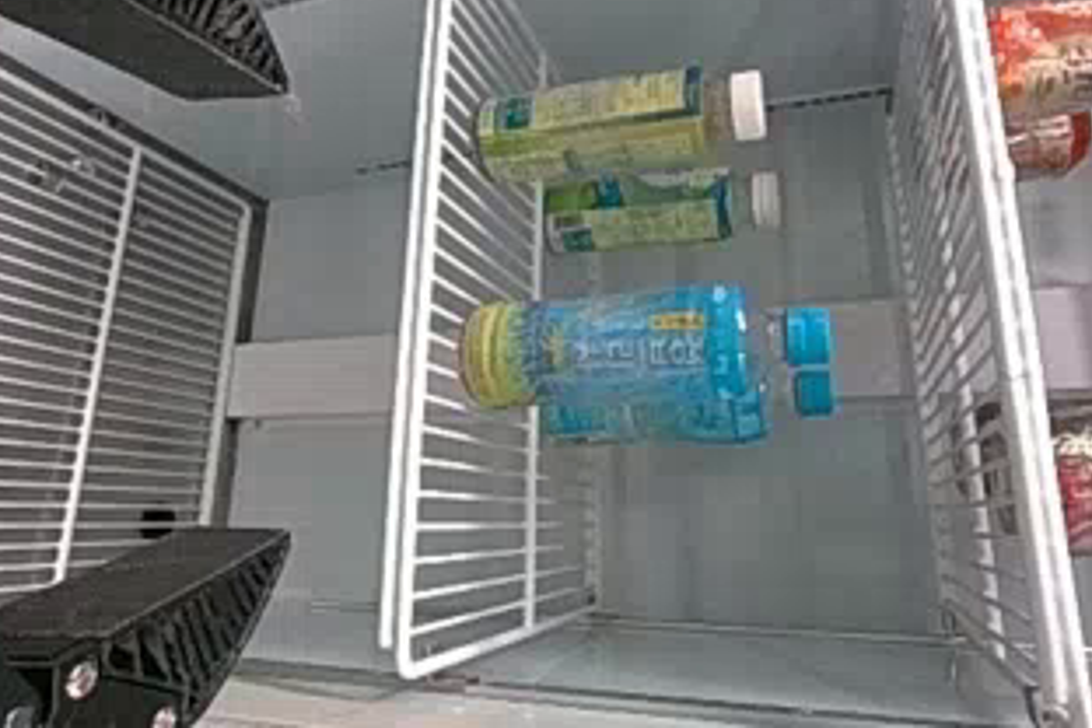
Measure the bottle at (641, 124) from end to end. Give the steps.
Physical size ≈ 17.5 cm
Opposite edges: (477, 146), (761, 108)
Apparent size = √((761 − 477)² + (146 − 108)²) = 287 px
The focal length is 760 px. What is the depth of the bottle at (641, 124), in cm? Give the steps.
Distance from the camera = focal length × physical size ÷ apparent size = 760 × 17.5 ÷ 287 = 46.3 cm
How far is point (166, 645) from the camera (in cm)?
12.8
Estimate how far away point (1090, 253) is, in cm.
63.3
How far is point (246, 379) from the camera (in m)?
0.860
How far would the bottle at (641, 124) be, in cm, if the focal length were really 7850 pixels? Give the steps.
Distance from the camera = focal length × physical size ÷ apparent size = 7850 × 17.5 ÷ 287 = 478.7 cm
